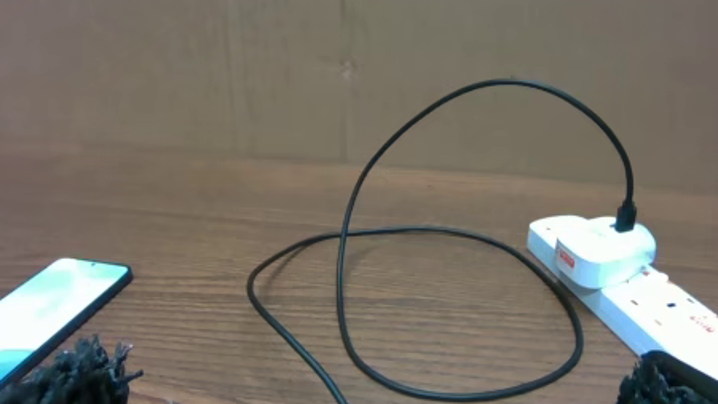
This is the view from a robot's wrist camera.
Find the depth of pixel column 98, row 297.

Approximately 16.2in

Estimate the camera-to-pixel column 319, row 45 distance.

Approximately 23.8in

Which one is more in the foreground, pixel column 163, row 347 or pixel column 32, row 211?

Pixel column 163, row 347

